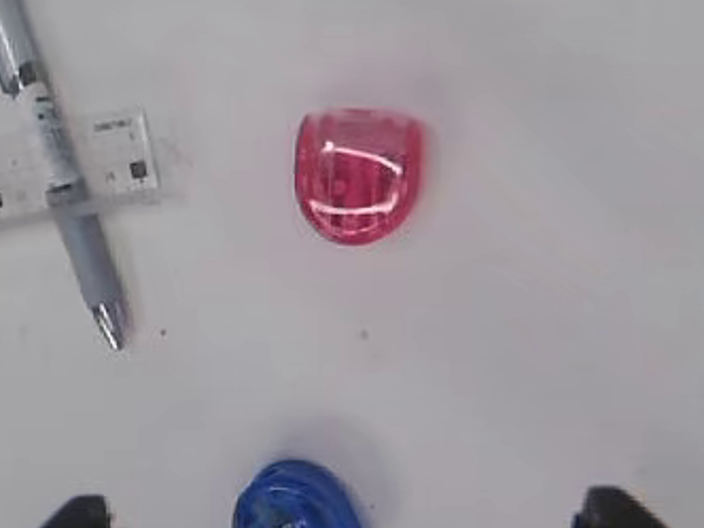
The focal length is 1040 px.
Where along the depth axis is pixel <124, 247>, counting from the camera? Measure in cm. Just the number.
34.4

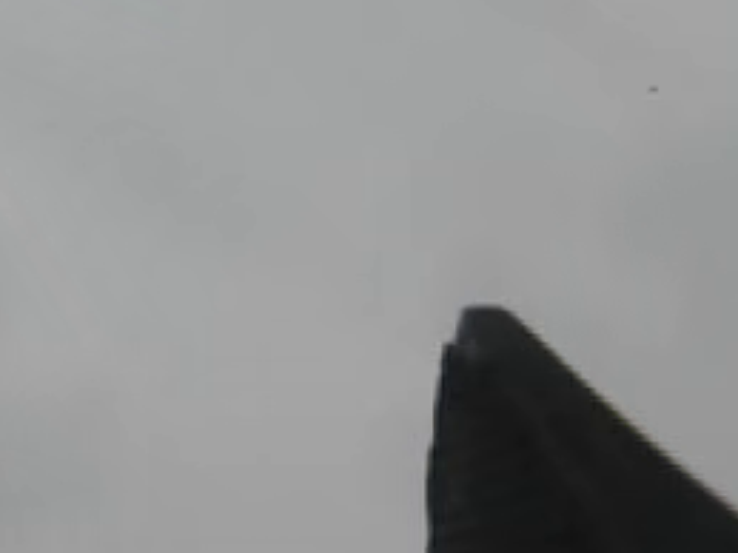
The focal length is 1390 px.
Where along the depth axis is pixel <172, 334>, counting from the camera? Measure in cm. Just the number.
32.3

